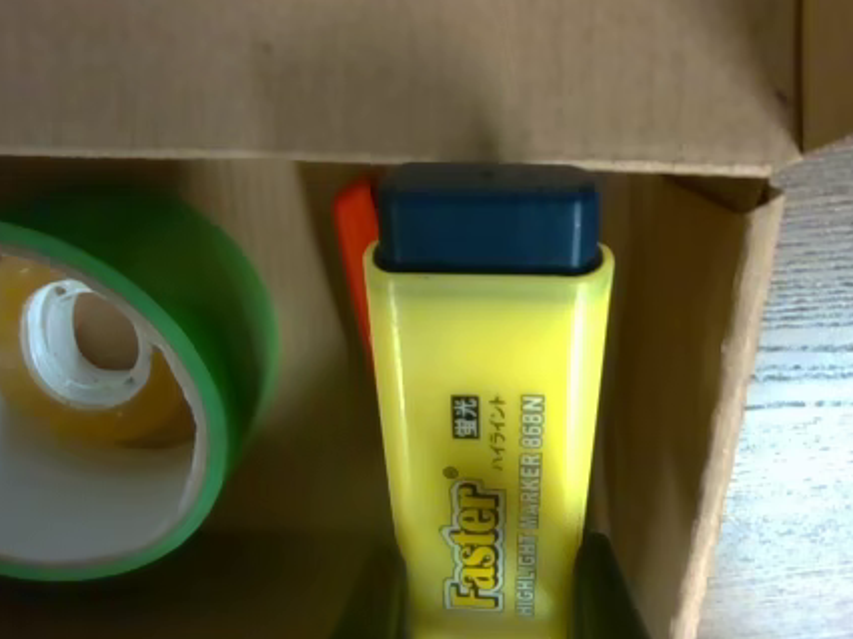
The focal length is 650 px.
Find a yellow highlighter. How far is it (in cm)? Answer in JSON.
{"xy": [487, 259], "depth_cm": 6.7}
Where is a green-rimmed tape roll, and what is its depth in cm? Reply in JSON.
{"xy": [39, 505], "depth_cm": 16.6}
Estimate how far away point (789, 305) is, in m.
0.20
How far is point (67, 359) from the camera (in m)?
0.18
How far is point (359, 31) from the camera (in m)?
0.08
